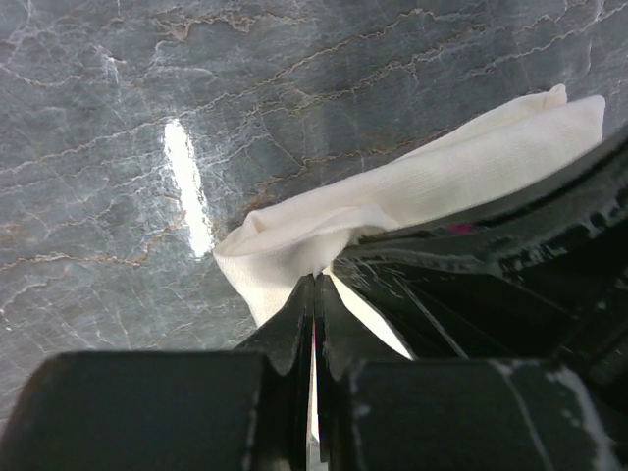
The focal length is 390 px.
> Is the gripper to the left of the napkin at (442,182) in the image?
yes
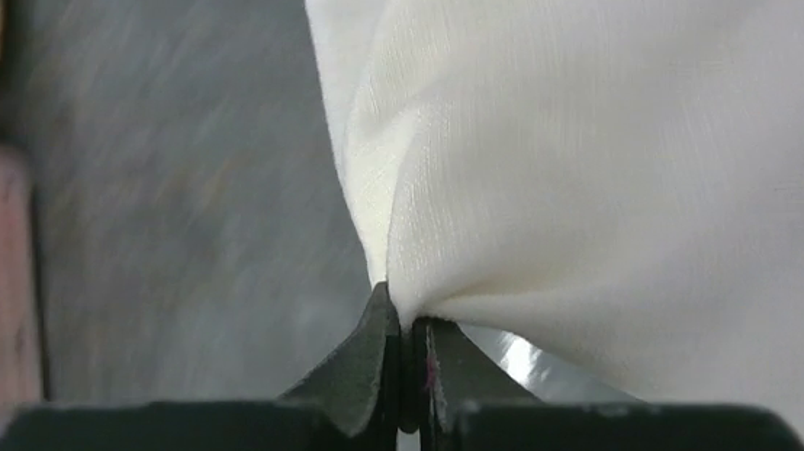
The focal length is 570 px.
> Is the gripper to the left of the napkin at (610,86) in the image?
yes
